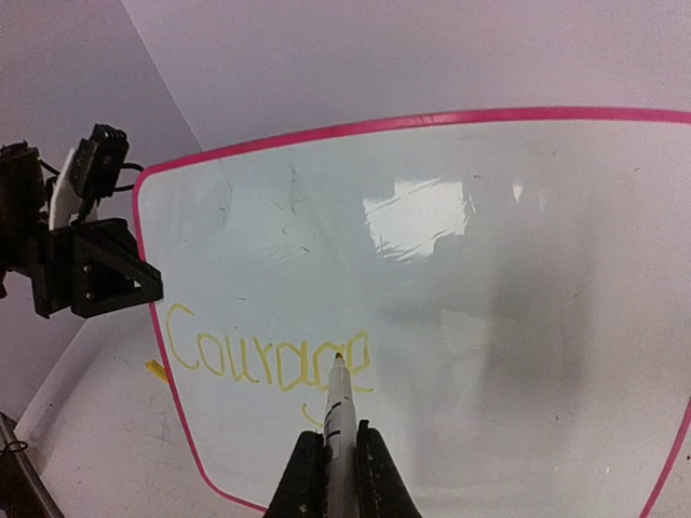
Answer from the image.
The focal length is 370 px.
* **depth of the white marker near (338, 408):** 10.5cm
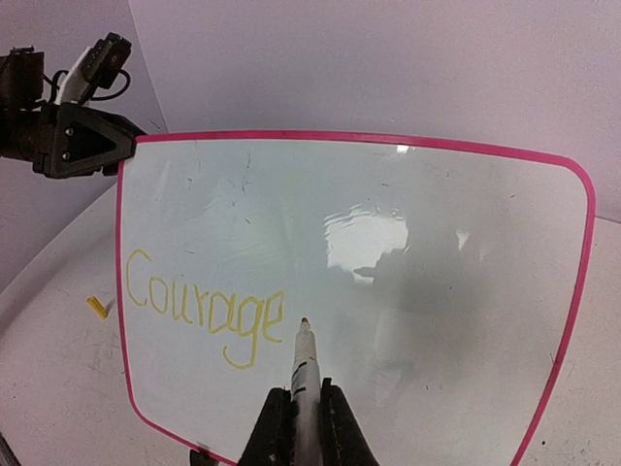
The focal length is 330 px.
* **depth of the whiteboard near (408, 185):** 17.5cm
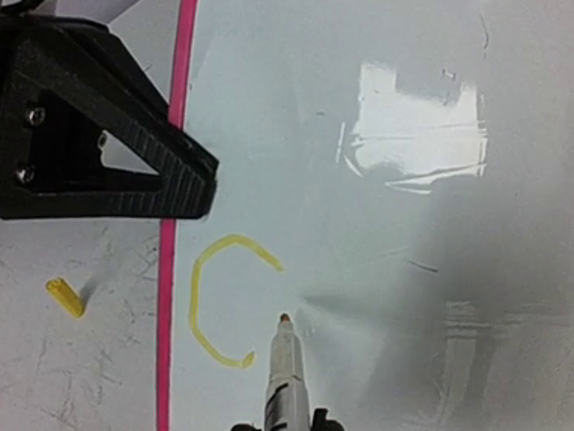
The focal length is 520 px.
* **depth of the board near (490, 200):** 12.6cm
